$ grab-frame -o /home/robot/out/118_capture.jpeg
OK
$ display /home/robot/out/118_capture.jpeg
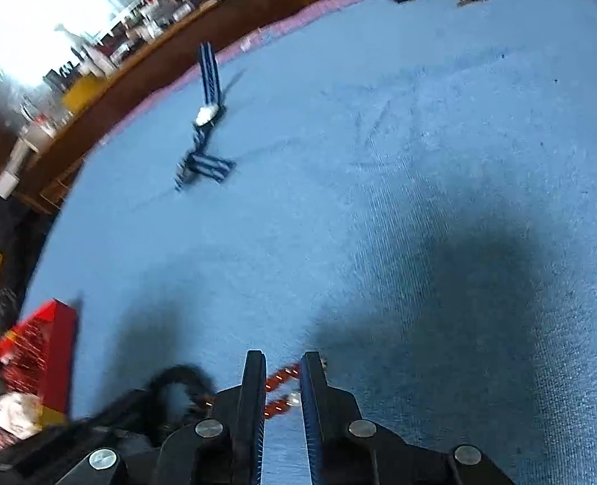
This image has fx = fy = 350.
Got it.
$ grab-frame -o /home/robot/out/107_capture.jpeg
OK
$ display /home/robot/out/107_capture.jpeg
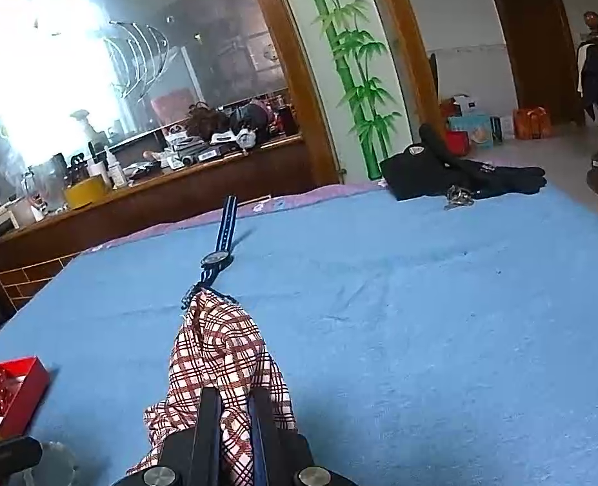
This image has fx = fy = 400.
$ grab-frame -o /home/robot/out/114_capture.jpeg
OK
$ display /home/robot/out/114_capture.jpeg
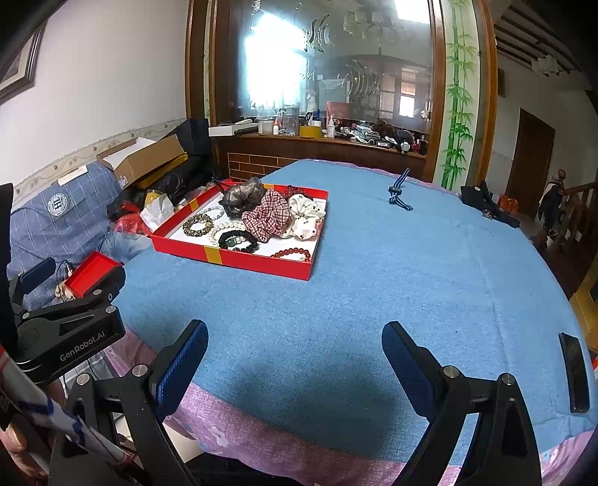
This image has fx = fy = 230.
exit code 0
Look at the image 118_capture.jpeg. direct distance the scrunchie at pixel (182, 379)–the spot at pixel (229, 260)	9cm
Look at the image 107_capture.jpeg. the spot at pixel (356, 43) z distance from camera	86cm
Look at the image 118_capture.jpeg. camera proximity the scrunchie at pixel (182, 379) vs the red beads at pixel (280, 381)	the red beads
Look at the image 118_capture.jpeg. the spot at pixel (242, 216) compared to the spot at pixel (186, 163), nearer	the spot at pixel (242, 216)
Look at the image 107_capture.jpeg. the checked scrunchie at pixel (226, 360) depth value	12cm
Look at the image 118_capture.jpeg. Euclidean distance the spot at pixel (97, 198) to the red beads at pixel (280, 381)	43cm
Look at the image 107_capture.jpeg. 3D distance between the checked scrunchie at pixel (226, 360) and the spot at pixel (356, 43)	93cm
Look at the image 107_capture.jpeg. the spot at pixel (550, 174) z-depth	256cm
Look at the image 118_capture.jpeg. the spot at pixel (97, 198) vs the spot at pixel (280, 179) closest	the spot at pixel (280, 179)
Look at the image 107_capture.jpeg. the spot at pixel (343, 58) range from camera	88cm
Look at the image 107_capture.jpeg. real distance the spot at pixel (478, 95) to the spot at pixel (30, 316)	428cm
